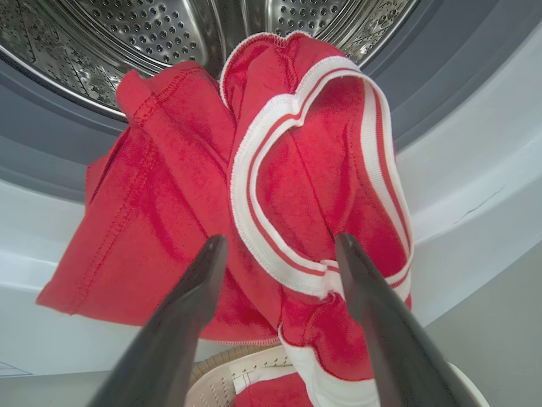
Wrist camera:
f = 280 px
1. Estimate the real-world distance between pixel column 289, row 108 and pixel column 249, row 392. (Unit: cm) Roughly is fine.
26 centimetres
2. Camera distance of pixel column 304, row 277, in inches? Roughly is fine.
5 inches
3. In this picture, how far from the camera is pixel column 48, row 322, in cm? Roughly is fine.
23 centimetres
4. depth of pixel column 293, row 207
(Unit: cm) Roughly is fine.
14 centimetres
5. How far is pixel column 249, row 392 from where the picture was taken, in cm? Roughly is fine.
26 centimetres
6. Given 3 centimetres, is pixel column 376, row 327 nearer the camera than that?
nope
